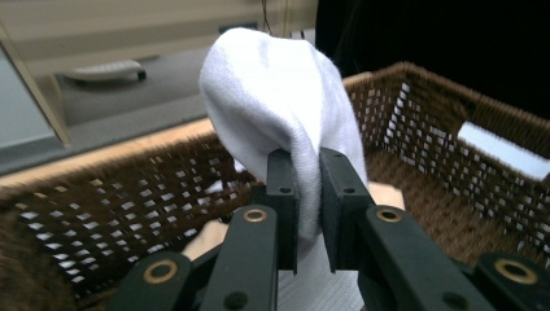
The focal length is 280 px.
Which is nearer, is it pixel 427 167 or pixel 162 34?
pixel 427 167

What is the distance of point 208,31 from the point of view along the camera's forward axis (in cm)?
136.2

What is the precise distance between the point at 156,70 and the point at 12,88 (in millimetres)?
888

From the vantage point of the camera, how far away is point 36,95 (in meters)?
1.115

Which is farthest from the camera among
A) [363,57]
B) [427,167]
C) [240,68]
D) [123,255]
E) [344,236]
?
[363,57]

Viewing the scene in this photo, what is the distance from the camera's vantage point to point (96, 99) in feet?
5.176

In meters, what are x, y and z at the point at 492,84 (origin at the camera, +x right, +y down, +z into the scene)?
(0.830, -0.271, 1.067)

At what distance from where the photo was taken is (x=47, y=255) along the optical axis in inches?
7.34

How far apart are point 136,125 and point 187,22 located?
56.5 cm

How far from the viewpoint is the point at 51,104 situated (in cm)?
121.2

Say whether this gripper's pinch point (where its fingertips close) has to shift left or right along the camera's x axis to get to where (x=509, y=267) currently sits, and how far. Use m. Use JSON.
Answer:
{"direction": "right", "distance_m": 0.039}

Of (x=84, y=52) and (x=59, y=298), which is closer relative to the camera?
(x=59, y=298)

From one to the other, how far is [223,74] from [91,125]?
159.2 cm

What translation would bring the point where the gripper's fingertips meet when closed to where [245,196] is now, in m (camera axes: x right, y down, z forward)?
(-0.038, 0.031, 0.156)

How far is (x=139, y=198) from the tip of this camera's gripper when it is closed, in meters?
0.147

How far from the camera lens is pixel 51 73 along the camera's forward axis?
3.653 ft

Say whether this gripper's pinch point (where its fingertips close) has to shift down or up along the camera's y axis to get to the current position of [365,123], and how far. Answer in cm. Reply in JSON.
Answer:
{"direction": "up", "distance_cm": 4.6}

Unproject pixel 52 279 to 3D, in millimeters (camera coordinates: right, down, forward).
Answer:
(-147, 82, 185)

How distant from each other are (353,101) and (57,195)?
0.266 metres

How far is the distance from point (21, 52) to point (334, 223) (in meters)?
1.400

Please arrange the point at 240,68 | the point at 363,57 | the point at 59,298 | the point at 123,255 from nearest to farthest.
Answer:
the point at 240,68 < the point at 59,298 < the point at 123,255 < the point at 363,57

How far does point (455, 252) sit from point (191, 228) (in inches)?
10.02

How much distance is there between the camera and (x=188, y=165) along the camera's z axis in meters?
0.218

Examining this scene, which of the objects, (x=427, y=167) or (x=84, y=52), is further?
(x=84, y=52)

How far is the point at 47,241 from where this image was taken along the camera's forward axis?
0.605 ft

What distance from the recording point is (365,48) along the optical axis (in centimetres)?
148.1

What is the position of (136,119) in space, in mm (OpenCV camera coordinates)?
(-721, -187, 1460)
